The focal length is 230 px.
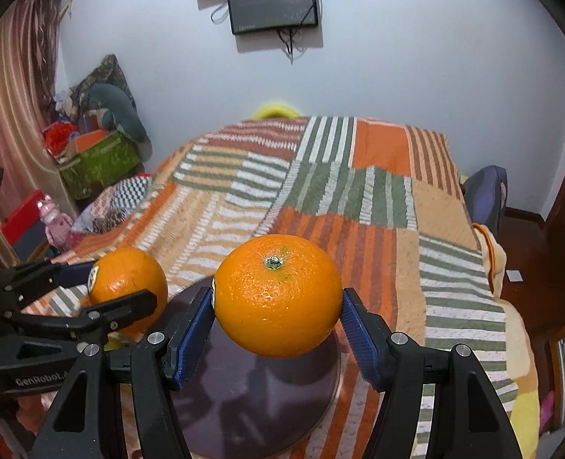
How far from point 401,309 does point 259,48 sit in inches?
47.10

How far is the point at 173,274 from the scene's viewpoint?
281 millimetres

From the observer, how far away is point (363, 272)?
0.838 feet

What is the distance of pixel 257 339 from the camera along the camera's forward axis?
0.299 feet

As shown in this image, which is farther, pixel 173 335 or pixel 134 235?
pixel 134 235

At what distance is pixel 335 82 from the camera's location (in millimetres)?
946

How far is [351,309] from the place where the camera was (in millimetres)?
91

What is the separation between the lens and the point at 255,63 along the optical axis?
937mm

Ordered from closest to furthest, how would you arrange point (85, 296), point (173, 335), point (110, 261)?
point (173, 335) → point (110, 261) → point (85, 296)

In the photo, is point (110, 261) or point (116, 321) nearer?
point (116, 321)

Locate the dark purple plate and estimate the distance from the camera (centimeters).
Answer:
[252, 400], 15.7 centimeters

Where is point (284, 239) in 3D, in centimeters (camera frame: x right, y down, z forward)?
(0.1, 0.5, 11.3)

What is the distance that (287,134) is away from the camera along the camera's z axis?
17.47 inches

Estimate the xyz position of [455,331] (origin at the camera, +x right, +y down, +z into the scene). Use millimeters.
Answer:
(182, 104, 176)

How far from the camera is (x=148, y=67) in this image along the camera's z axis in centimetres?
96.7

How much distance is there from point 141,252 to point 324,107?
113.7cm

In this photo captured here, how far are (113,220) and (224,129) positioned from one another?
1.827ft

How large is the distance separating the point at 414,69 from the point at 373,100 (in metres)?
0.288
